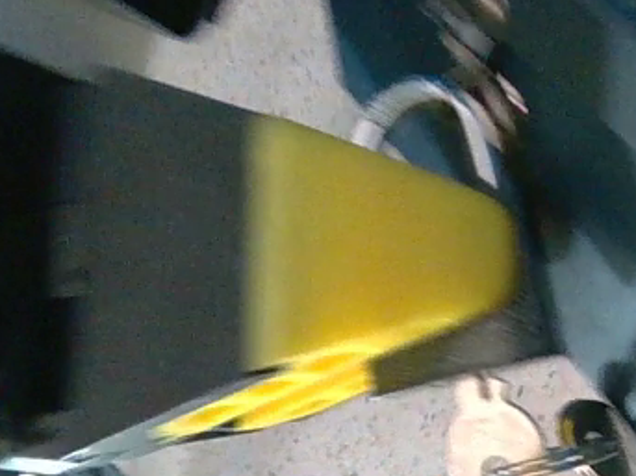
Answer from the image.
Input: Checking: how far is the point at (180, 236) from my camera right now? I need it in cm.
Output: Roughly 10.5 centimeters.
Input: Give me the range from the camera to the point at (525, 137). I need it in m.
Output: The point at (525, 137) sits about 0.113 meters away.
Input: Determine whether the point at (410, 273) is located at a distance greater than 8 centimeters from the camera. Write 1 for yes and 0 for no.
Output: 1
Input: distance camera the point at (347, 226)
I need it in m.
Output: Its depth is about 0.098 meters.
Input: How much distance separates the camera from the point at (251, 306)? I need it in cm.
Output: Maybe 9.7 centimeters.
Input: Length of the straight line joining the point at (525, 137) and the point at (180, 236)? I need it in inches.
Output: Roughly 2.2 inches in a straight line.
